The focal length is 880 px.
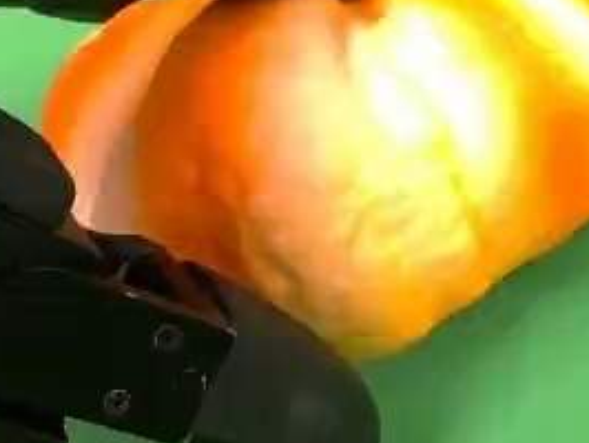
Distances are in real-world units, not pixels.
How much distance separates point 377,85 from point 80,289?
5.6 cm

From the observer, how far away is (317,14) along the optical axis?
128mm

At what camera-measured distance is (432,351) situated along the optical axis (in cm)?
14.6

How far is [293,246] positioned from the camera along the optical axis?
0.12 meters

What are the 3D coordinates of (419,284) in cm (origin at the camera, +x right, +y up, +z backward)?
(1.7, -0.9, -12.7)

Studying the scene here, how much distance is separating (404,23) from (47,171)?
0.06 meters

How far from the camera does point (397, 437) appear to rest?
0.452 ft

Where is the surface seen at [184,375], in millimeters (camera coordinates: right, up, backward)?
(-12, -17, -97)

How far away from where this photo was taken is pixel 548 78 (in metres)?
0.13

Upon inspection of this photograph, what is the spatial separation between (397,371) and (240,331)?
0.165 feet

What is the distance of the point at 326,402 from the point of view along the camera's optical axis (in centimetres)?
10.9

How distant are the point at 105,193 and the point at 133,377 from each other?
0.05m

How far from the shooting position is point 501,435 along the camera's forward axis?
134mm

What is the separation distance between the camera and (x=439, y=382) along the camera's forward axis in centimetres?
14.2

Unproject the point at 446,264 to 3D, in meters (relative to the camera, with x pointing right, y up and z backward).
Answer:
(0.021, -0.006, -0.128)

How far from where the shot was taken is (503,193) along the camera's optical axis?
0.429 feet
